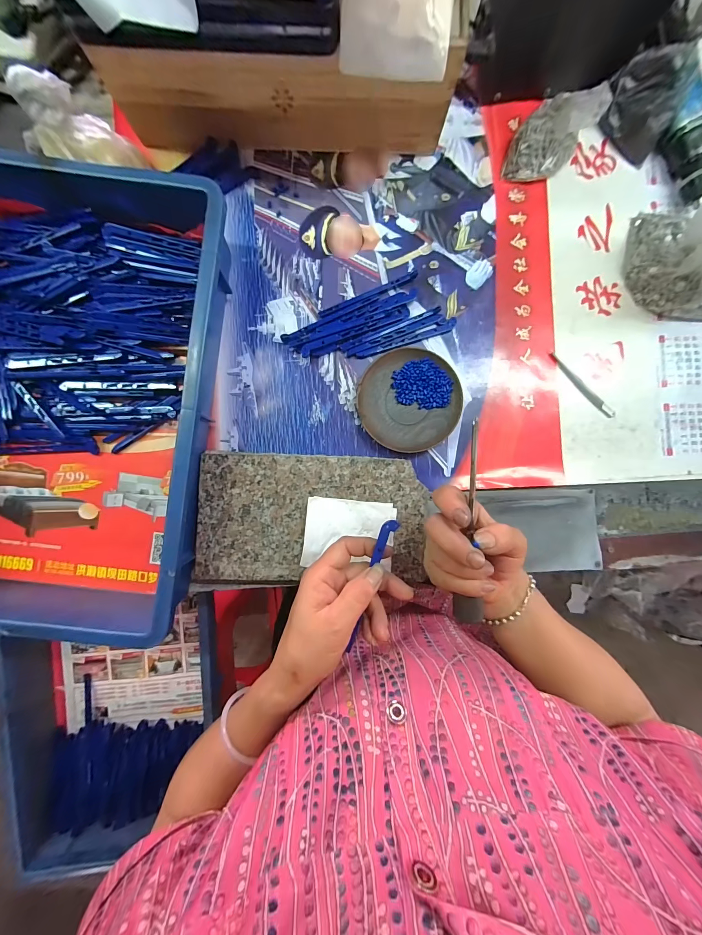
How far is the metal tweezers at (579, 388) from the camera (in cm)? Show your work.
Opposite edges: (549, 355), (613, 418)
Real span across the line of sight ~ 10.5 cm
Apparent span = sqrt((613 - 549)**2 + (418 - 355)**2) = 90 px
Focal length ~ 310 px
Depth = focal length * real span / apparent span = 310 * 10.5 / 90 = 36.2 cm
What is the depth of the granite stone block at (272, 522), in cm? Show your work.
Opposite edges: (196, 521), (423, 528)
Real span across the line of sight ~ 25.0 cm
Apparent span = sqrt((423 - 196)**2 + (528 - 521)**2) = 227 px
Depth = focal length * real span / apparent span = 310 * 25.0 / 227 = 34.1 cm
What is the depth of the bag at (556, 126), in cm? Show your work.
Opposite edges: (604, 82), (524, 182)
Real span across the line of sight ~ 14.1 cm
Apparent span = sqrt((604 - 524)**2 + (182 - 82)**2) = 128 px
Depth = focal length * real span / apparent span = 310 * 14.1 / 128 = 34.1 cm
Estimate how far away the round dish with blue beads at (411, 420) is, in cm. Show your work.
Opposite edges: (409, 347), (409, 455)
Real span across the line of sight ~ 12.3 cm
Apparent span = 455 - 347 = 108 px
Depth = focal length * real span / apparent span = 310 * 12.3 / 108 = 35.3 cm
